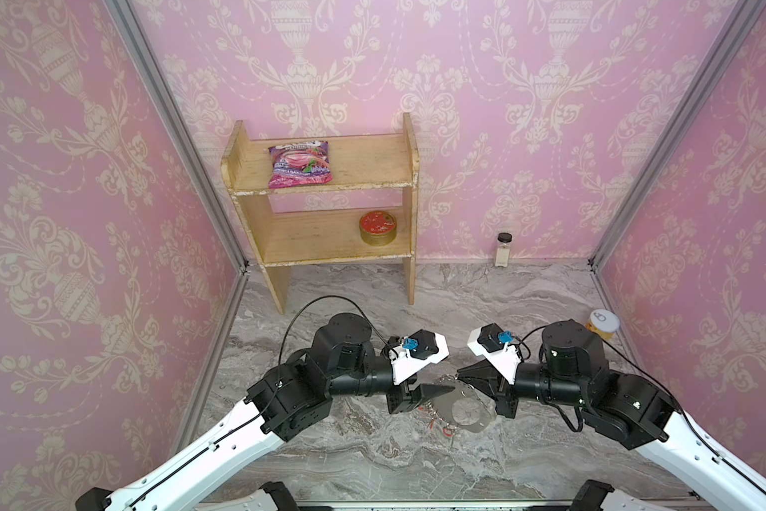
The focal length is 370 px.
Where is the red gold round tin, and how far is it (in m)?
(377, 229), 0.965 m
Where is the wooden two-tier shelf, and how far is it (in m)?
(282, 241), 0.990 m
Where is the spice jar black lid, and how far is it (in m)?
(503, 239), 1.173 m
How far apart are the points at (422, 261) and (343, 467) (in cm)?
69.7
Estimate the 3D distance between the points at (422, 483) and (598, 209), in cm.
92.1
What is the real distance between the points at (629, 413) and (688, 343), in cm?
59.9
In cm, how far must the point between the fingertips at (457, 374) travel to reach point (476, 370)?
5.0
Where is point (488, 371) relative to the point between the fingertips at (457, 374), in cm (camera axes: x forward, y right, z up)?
-6.4, 3.8, 1.7
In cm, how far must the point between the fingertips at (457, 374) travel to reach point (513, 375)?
10.8
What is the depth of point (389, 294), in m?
1.151
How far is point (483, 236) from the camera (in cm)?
119.4
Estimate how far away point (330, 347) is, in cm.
44.3
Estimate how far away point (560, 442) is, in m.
0.857
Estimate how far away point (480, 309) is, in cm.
111.2
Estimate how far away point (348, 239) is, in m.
0.994
